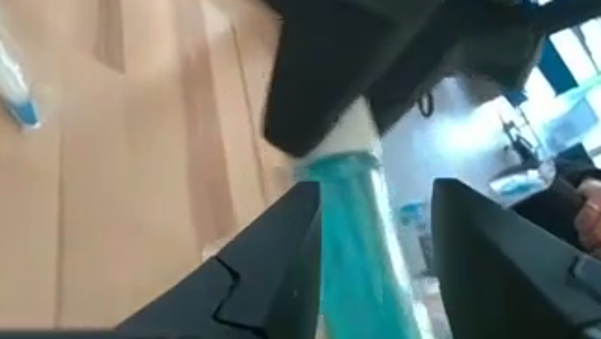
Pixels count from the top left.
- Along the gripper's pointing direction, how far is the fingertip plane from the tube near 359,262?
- about 0.005m
